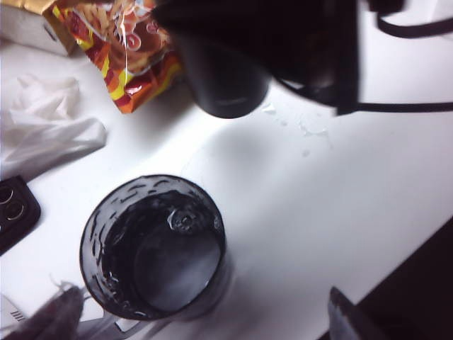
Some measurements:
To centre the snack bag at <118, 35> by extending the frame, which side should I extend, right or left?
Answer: Left
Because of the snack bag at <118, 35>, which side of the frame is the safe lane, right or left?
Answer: Right
